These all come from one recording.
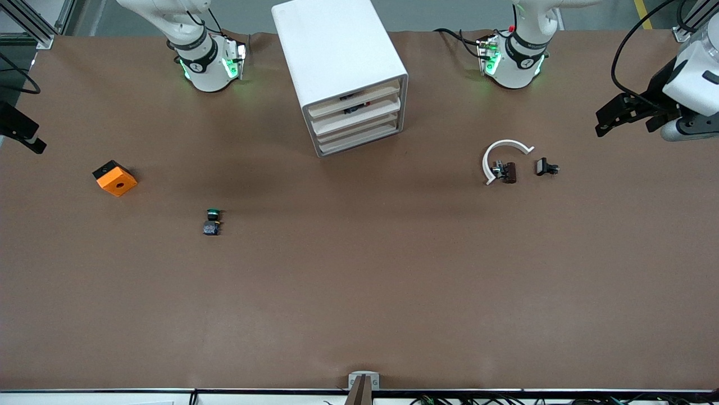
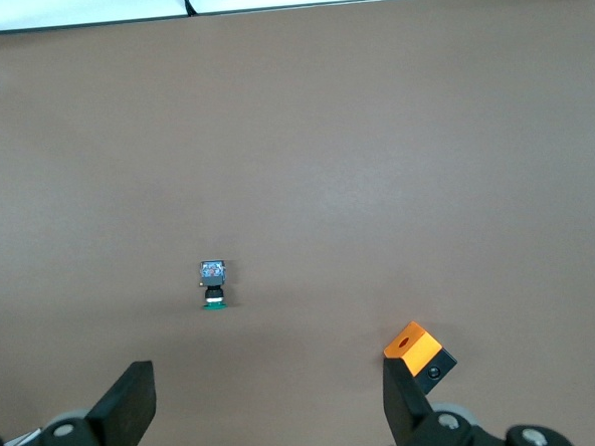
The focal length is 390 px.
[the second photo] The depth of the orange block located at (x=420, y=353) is 568 mm.
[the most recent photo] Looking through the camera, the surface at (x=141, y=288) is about 650 mm away.
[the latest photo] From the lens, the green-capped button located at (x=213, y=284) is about 622 mm away.
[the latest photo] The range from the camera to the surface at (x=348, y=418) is 641 mm.
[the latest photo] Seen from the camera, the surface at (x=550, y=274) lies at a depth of 639 mm.
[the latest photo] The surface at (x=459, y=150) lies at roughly 645 mm from the camera.
